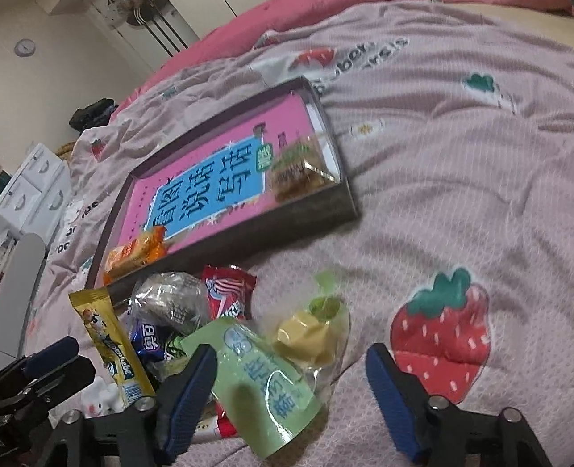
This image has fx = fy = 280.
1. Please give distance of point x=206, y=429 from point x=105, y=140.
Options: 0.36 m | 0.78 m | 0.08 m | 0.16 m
0.78 m
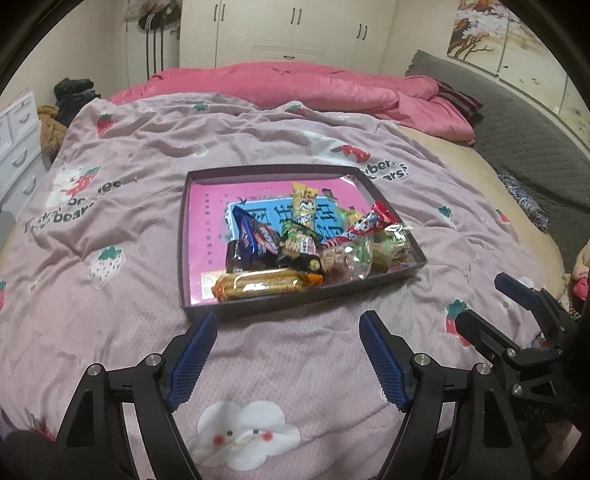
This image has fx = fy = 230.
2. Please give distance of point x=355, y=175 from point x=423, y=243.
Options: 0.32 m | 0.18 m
0.18 m
